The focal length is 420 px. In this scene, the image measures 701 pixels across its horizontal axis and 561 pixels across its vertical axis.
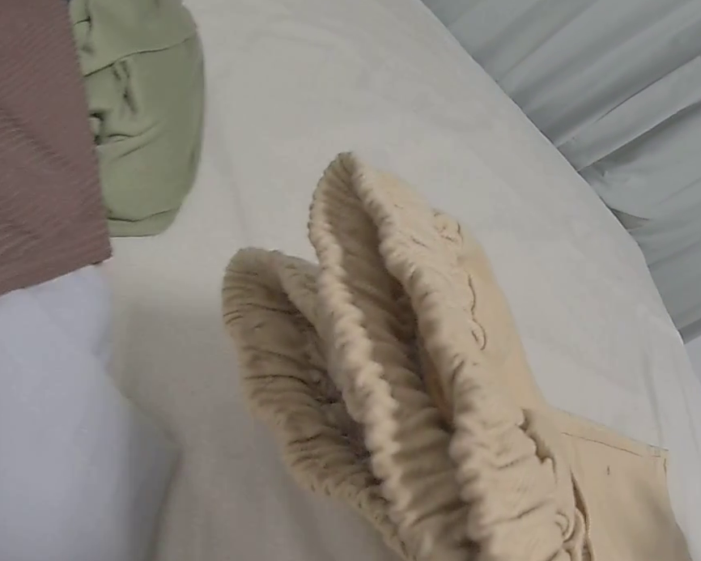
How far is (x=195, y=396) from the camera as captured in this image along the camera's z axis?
0.16 meters

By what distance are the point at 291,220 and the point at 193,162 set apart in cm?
6.0

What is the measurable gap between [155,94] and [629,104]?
4.263 ft

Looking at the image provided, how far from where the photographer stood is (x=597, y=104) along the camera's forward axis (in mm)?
1089

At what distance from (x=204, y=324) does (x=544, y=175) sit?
0.77 m

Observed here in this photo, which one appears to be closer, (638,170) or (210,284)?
(210,284)

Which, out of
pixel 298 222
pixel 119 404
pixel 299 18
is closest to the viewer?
pixel 119 404

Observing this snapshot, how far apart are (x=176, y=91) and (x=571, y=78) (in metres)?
1.22

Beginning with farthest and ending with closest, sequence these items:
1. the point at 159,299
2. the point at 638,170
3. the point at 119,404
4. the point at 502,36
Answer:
the point at 638,170
the point at 502,36
the point at 159,299
the point at 119,404

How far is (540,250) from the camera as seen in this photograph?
47.9cm

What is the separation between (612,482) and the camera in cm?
25.4

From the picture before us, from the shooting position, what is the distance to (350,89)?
1.250ft

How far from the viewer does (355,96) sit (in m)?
0.38

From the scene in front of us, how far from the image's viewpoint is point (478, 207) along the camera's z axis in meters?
0.42

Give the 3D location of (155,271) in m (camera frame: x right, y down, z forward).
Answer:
(-0.081, -0.005, 0.178)

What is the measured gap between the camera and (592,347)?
42.2cm

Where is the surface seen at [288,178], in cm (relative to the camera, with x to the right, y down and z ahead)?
(-3.8, -6.0, 26.0)

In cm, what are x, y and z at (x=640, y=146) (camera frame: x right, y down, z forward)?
(91.6, -49.1, 115.7)

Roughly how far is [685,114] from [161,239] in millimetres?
1491

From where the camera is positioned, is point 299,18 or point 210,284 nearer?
point 210,284

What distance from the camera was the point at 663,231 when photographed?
1334 millimetres

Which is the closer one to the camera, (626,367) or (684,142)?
(626,367)

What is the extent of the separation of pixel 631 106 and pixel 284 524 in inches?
53.61
